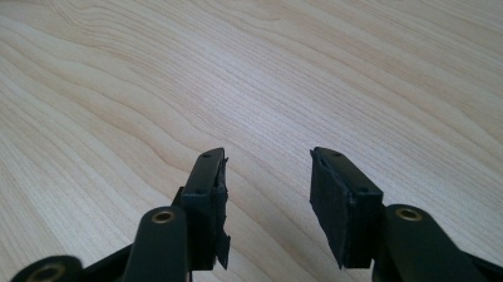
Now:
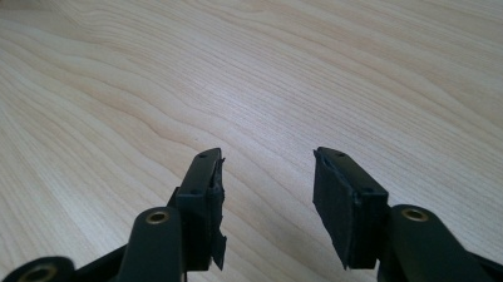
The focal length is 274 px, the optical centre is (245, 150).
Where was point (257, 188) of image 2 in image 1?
[273, 231]
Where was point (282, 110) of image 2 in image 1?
[302, 140]
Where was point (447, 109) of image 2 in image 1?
[483, 149]
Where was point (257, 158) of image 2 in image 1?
[274, 195]
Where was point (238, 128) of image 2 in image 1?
[253, 158]
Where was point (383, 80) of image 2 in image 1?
[413, 111]
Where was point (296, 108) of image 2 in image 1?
[317, 138]
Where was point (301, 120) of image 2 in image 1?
hidden
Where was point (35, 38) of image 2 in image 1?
[26, 36]
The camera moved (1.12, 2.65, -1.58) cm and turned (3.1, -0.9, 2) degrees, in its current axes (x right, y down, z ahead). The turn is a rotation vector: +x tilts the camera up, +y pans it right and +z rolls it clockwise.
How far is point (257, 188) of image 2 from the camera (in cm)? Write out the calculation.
Same point in image 1: (273, 231)
Lens distortion: small
With the camera's turn undone = (273, 231) rotated by (-3.1, 0.9, -2) degrees = (281, 246)
Parallax in y = 246 - 188 = 58 px
Pixels from centre = 246 - 150 = 96 px
Depth = (focal length * move down - pixels from centre * move ahead) / parallax = (274 * 2.65 - 96 * (-1.58)) / 58 = (726.1 - (-151.68)) / 58 = 877.78 / 58 = 15.1 cm
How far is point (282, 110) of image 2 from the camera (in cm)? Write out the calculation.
Same point in image 1: (302, 140)
Lens distortion: small
With the camera's turn undone = (302, 140) rotated by (-3.1, 0.9, -2) degrees = (306, 153)
Parallax in y = 153 - 110 = 43 px
Pixels from centre = 153 - 150 = 3 px
Depth = (focal length * move down - pixels from centre * move ahead) / parallax = (274 * 2.65 - 3 * (-1.58)) / 43 = (726.1 - (-4.74)) / 43 = 730.84 / 43 = 17.0 cm
